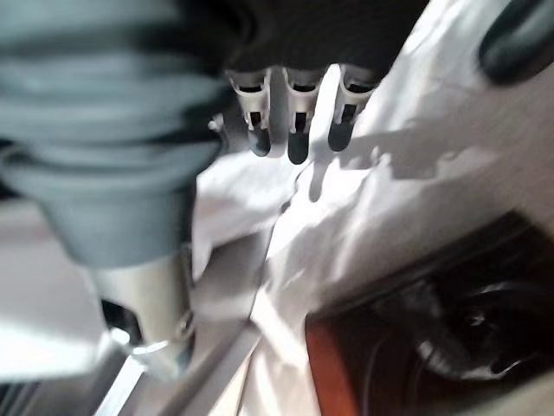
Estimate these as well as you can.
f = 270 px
Q1. What distance is the point at <351, 100> from the camera at? I need it in inches.
A1. 4.8

Q2. I need to know: is the point at <177, 374> nearer the camera than the point at <190, 197> is? Return a boolean.
A2. false

Q3. Give an estimate of the distance between the point at <190, 197> and the point at <351, 100>. I need it in inches.
A3. 3.7

Q4. Is the point at <434, 268> less than 7 inches away from where the picture was taken? Return a boolean.
A4. false

Q5. Camera distance of the point at <125, 243>? I need it in inches.
A5. 2.5

Q6. What's the range from the camera to the point at <434, 277>? I need it in inches.
A6. 14.8

Q7. Depth to the point at <506, 52>, please. I need it in inches.
A7. 11.6

Q8. How far apart are the point at <125, 243> and the point at <434, 268> in real space, point to point? I need it in inches.
A8. 16.5

